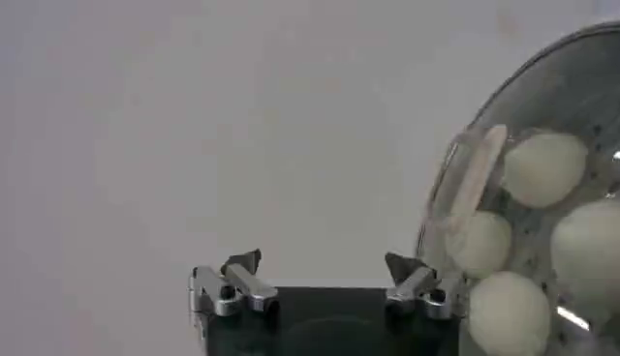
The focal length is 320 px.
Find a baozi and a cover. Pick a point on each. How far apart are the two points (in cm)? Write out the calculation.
Baozi: at (544, 167), depth ≈ 29.9 cm
Cover: at (580, 67), depth ≈ 28.1 cm
Offset across the image ≈ 9.0 cm
Depth offset = 29.9 - 28.1 = 1.8 cm
Distance = √(offset across the image² + depth offset²) = √(9.0² + 1.8²) = 9.2 cm
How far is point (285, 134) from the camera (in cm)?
62.5
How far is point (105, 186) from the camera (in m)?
0.658
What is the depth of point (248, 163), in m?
0.633
